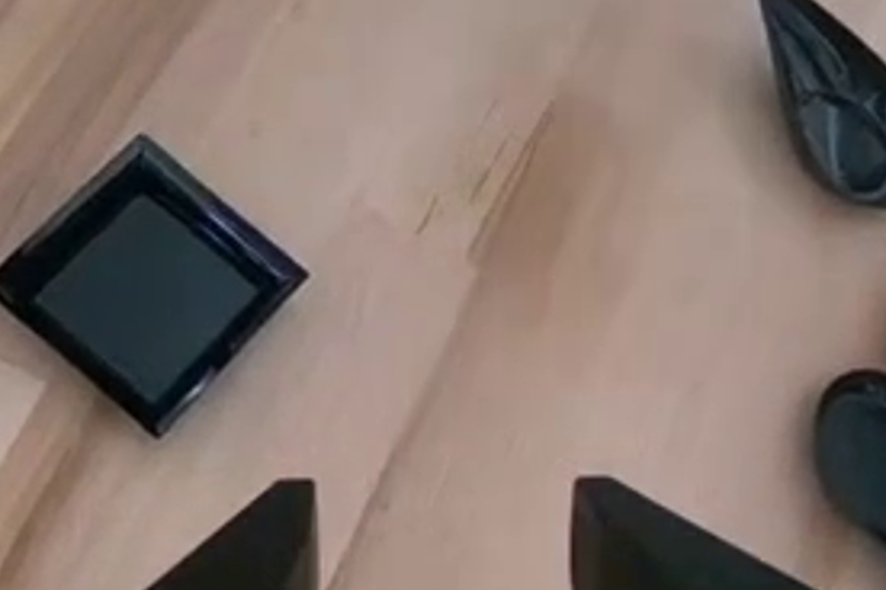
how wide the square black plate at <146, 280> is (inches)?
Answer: ~2.4 in
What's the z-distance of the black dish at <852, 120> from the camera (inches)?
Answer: ~13.6 in
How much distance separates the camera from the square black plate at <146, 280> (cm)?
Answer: ~28.9 cm
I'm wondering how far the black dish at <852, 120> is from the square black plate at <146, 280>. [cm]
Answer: ~23.8 cm
